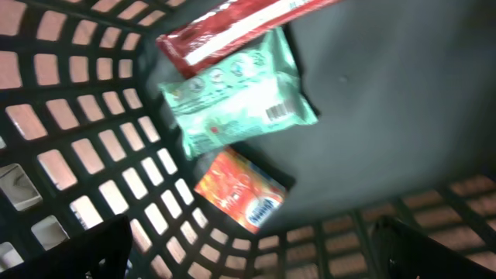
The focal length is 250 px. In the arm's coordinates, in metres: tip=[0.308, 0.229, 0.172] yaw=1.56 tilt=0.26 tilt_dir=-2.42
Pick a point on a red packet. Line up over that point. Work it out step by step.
Red packet: at (236, 186)
Spot straight below the gripper: (277, 134)
Error right in the picture ~ -0.034 m
Error up in the picture ~ -0.044 m
Picture right, in the arm's axes = (cos(yaw), sin(yaw)) = (cos(1.56), sin(1.56)) = (0.011, 1.000)
Picture up, in the arm's axes = (-sin(yaw), cos(yaw)) = (-1.000, 0.011)
Move = error right * picture right + error up * picture up = -0.034 * (0.011, 1.000) + (-0.044) * (-1.000, 0.011) = (0.044, -0.034) m
Target = tip + move = (0.308, 0.229) + (0.044, -0.034) = (0.352, 0.195) m
Distance to move = sqrt(0.044**2 + (-0.034)**2) = 0.056 m
Lined up before moving (within 0.02 m)? 0.056 >= 0.02, so no
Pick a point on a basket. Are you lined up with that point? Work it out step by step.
Basket: at (95, 166)
Spot straight below the gripper: (277, 134)
Error right in the picture ~ -0.124 m
Error up in the picture ~ -0.009 m
Picture right, in the arm's axes = (cos(yaw), sin(yaw)) = (cos(1.56), sin(1.56)) = (0.011, 1.000)
Picture up, in the arm's axes = (-sin(yaw), cos(yaw)) = (-1.000, 0.011)
Move = error right * picture right + error up * picture up = -0.124 * (0.011, 1.000) + (-0.009) * (-1.000, 0.011) = (0.008, -0.124) m
Target = tip + move = (0.308, 0.229) + (0.008, -0.124) = (0.316, 0.105) m
Distance to move = sqrt(0.008**2 + (-0.124)**2) = 0.124 m
Lined up (within 0.02 m)? 0.124 >= 0.02, so no
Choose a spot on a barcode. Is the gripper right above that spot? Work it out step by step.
Barcode: at (281, 109)
Spot straight below the gripper: (277, 134)
Error right in the picture ~ 0.005 m
Error up in the picture ~ 0.028 m
Picture right, in the arm's axes = (cos(yaw), sin(yaw)) = (cos(1.56), sin(1.56)) = (0.011, 1.000)
Picture up, in the arm's axes = (-sin(yaw), cos(yaw)) = (-1.000, 0.011)
Move = error right * picture right + error up * picture up = 0.005 * (0.011, 1.000) + 0.028 * (-1.000, 0.011) = (-0.028, 0.005) m
Target = tip + move = (0.308, 0.229) + (-0.028, 0.005) = (0.280, 0.234) m
Distance to move = sqrt((-0.028)**2 + 0.005**2) = 0.028 m
Lined up (within 0.02 m)? 0.028 >= 0.02, so no
